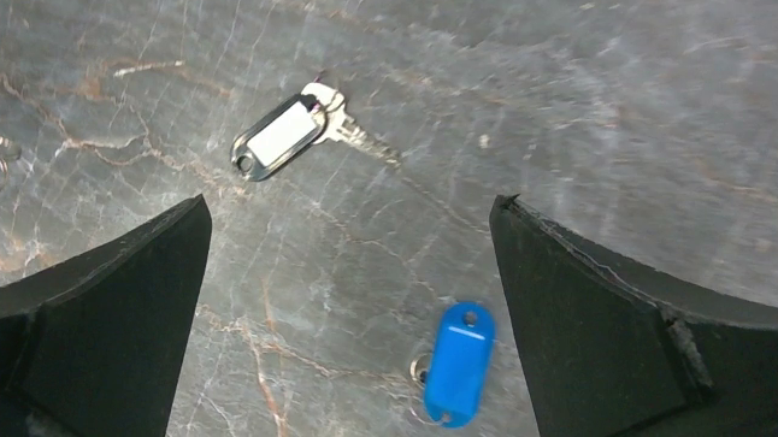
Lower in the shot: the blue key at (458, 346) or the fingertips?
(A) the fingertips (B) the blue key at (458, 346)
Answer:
(B) the blue key at (458, 346)
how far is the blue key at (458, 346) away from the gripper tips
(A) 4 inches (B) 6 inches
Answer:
(A) 4 inches
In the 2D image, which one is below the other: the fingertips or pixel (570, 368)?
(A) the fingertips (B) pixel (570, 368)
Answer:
(B) pixel (570, 368)
